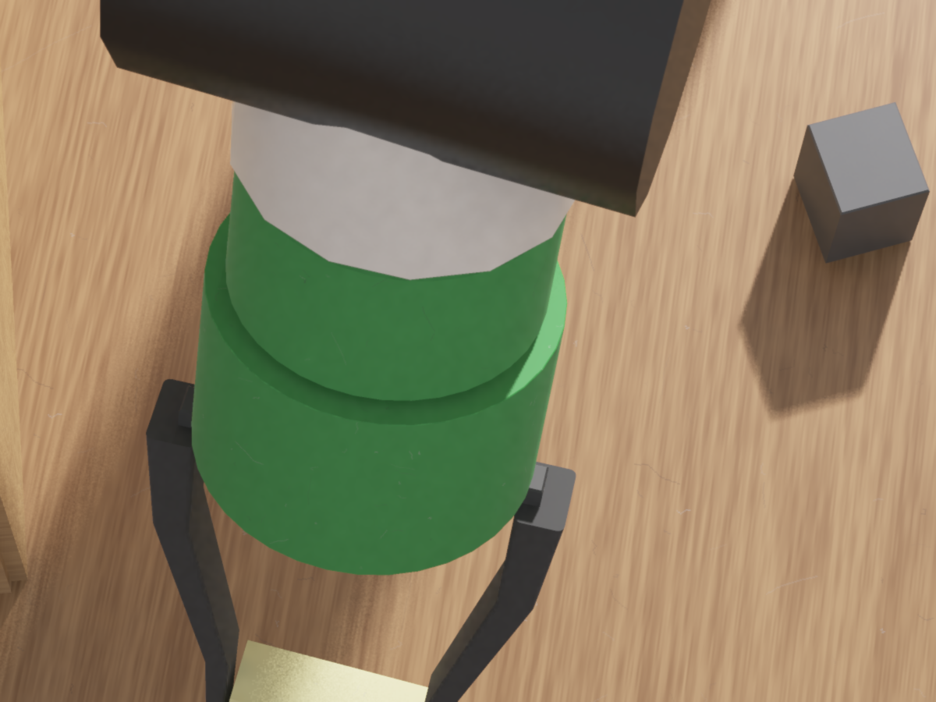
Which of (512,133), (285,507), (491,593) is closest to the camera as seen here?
(512,133)

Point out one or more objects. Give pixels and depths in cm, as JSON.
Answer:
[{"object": "block", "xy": [860, 182], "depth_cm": 97.0}]

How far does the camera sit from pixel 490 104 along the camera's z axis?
61.2 cm

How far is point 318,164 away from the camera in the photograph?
65.4 centimetres

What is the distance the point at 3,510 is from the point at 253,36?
314 millimetres

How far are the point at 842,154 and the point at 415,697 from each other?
23.2 centimetres

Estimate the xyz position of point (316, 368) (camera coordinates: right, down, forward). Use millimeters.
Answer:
(-33, 4, 699)

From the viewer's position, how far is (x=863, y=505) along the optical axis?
3.184 ft

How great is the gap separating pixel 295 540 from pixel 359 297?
0.081 metres

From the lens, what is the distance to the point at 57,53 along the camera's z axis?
1.021 meters

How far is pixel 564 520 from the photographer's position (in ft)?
2.514

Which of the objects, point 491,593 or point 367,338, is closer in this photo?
point 367,338

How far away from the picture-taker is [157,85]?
101.8 cm

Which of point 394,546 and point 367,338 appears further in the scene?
point 394,546

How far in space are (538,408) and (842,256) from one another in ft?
0.943

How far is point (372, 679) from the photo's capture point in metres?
0.850

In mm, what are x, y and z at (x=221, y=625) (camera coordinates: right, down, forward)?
(-63, 70, 826)

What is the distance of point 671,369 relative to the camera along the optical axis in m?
0.986
